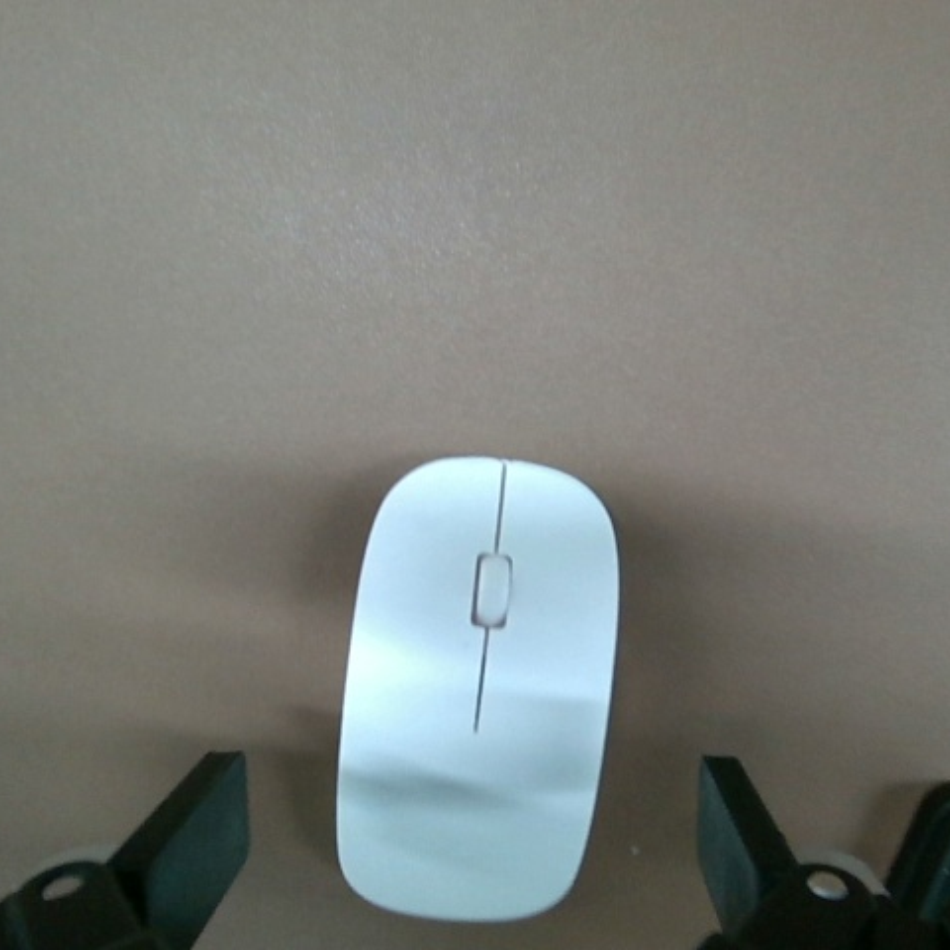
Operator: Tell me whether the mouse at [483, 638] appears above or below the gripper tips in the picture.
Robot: above
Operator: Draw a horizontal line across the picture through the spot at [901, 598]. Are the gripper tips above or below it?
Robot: below
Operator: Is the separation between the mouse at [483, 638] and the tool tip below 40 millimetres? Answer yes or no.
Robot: yes
